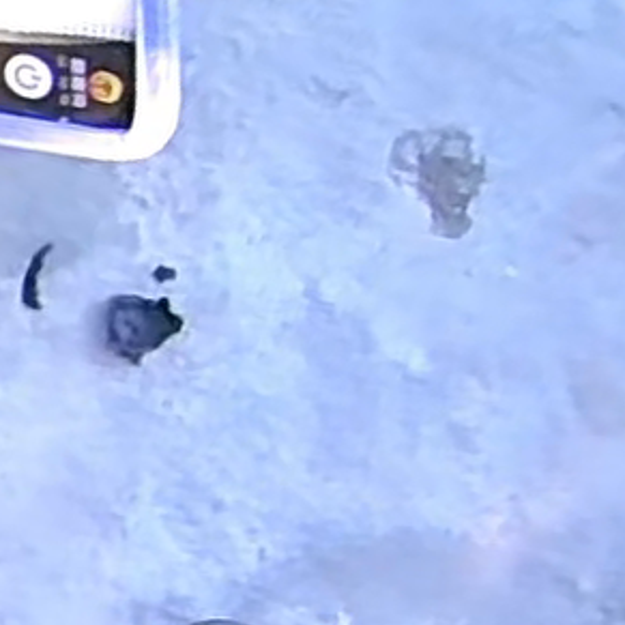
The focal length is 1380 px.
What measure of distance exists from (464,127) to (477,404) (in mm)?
155

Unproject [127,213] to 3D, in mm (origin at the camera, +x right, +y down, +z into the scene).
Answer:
(-100, -53, 753)

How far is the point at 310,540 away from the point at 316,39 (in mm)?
273

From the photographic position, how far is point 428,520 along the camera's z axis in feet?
2.46

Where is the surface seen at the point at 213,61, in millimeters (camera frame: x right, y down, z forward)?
(-54, -136, 758)

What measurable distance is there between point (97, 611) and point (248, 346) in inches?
6.51

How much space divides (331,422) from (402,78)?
0.19 meters

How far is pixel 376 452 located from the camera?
2.480 feet

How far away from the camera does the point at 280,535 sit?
74.8cm

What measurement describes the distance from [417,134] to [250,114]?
0.09 m

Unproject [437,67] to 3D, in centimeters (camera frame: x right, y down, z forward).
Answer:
(6.9, -13.5, 77.5)

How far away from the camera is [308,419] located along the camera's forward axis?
2.473 feet

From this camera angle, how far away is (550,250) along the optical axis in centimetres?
77.4

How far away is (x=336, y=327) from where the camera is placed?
0.76 m

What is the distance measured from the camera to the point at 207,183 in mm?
758

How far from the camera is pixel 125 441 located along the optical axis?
0.74m

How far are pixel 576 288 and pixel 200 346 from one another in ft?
0.69

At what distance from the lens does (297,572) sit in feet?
2.46
